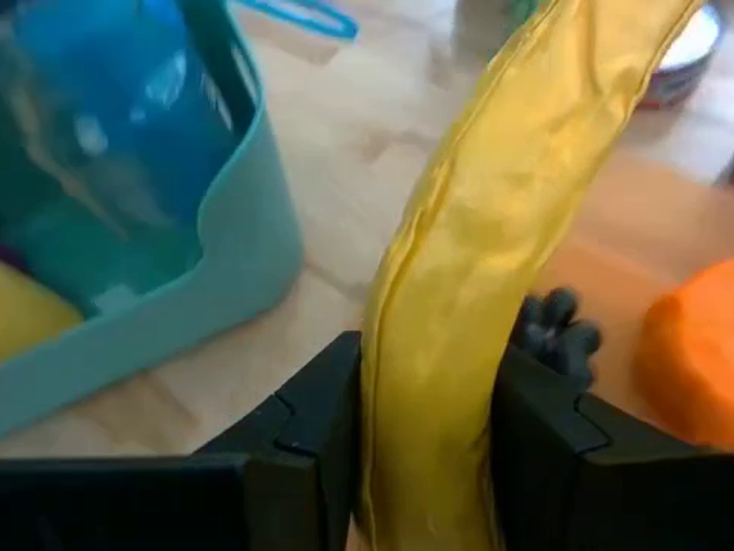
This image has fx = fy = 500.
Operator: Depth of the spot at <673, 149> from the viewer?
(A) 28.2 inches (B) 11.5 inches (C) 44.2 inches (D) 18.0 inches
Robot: B
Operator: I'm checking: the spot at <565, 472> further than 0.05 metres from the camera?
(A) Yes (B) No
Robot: A
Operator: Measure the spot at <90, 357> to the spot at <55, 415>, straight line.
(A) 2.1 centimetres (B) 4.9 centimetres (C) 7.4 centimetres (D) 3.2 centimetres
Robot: C
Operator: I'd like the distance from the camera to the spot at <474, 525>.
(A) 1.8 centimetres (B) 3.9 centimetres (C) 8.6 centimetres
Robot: C
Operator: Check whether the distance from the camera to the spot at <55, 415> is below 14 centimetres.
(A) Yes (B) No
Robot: B
